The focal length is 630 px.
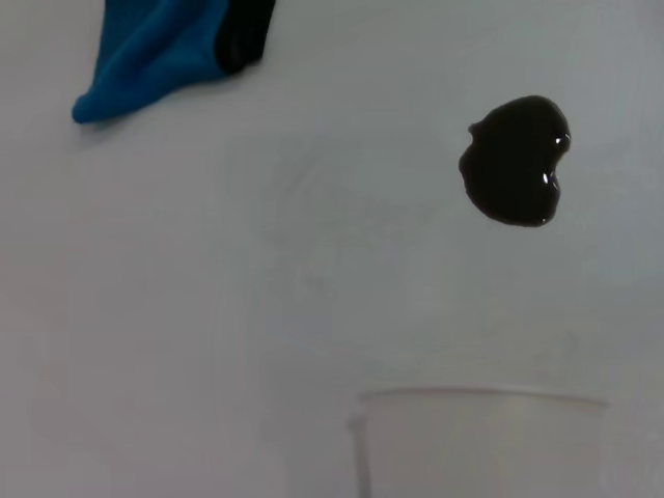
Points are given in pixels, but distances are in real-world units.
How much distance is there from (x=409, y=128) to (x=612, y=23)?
3.56 inches

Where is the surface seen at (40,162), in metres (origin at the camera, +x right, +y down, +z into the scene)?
(-0.153, -0.048, 0.344)

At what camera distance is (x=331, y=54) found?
305 mm

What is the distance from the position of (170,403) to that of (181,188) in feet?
0.335

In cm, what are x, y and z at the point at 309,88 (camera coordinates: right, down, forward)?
(-0.7, -7.7, 30.0)

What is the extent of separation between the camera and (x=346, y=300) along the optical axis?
0.820 feet

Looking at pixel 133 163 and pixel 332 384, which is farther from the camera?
pixel 133 163

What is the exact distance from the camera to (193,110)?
0.317 meters

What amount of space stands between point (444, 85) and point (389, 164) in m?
0.043

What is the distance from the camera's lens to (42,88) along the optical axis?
0.365m

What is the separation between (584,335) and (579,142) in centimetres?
7.6

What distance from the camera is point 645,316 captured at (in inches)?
8.26

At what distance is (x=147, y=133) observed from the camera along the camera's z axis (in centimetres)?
32.2

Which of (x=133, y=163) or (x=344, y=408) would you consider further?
(x=133, y=163)

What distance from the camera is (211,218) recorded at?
290 millimetres

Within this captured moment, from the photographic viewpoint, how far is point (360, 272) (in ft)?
0.829

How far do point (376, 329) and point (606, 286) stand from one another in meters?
0.082

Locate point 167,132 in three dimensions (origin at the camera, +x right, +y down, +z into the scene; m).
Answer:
(-0.079, -0.060, 0.318)

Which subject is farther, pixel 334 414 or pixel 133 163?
pixel 133 163

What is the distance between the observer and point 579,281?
0.727 feet

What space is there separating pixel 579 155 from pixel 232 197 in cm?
14.7
